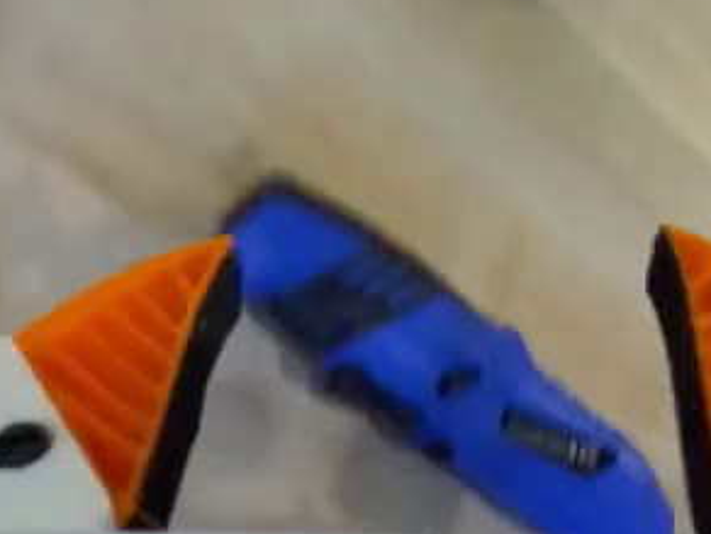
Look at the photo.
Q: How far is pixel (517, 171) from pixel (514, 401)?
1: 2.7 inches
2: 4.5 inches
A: 2
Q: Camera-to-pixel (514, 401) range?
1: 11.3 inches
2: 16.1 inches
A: 1
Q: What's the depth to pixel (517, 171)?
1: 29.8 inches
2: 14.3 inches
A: 2
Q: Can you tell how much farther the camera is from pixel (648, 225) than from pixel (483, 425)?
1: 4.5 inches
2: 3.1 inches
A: 1
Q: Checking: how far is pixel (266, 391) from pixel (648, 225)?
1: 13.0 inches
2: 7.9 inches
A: 2
